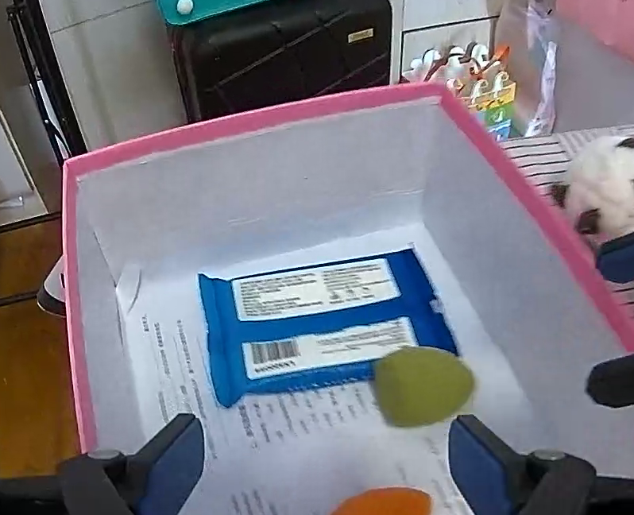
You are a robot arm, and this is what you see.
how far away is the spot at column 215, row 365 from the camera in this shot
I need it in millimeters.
It's roughly 286 millimeters from the lens.
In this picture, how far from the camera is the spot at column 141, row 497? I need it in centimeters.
The spot at column 141, row 497 sits about 9.2 centimeters away.
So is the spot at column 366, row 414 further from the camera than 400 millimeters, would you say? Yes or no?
no
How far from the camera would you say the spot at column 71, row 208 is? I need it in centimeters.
The camera is 24.6 centimeters from the spot at column 71, row 208.
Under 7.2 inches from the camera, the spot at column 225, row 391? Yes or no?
no
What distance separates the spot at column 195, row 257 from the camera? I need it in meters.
0.325 meters.
